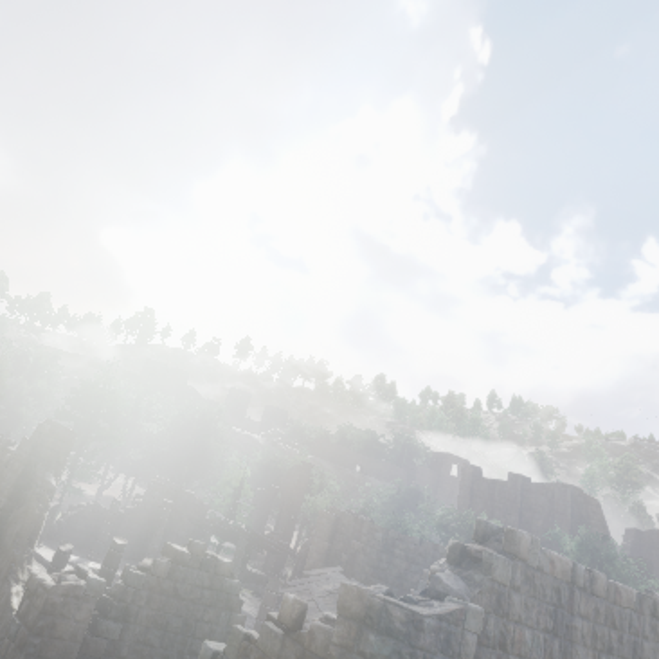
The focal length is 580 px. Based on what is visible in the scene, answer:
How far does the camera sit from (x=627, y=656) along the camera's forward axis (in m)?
12.8

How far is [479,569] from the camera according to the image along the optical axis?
32.1 feet

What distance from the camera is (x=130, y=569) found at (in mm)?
15687

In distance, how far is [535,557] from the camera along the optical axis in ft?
34.8

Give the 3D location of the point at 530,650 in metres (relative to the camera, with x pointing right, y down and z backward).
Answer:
(2.92, 4.84, -10.34)

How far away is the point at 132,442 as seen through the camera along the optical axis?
66.2 metres

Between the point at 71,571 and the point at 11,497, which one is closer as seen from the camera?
the point at 71,571

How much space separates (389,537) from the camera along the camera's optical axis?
107 ft

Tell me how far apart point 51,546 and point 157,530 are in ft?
20.0

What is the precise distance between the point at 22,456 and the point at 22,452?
17 centimetres

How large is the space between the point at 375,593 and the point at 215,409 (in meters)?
54.6

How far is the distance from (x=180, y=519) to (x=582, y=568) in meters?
32.0

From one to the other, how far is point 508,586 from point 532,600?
2.65ft

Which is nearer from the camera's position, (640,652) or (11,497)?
(640,652)

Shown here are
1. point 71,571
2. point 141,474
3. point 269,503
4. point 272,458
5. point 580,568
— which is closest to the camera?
point 580,568

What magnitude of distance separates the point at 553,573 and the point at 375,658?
4.30 meters

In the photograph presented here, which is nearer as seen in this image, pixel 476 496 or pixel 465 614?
pixel 465 614

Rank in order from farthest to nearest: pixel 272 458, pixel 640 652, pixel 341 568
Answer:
pixel 272 458, pixel 341 568, pixel 640 652

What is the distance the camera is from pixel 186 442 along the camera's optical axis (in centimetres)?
6101

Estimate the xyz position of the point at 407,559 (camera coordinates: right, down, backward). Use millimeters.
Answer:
(3438, 11096, -31568)

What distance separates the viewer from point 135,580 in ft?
51.7

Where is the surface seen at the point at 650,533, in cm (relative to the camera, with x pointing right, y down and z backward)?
(2522, 1593, -5468)

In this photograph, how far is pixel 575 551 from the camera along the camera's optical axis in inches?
1489
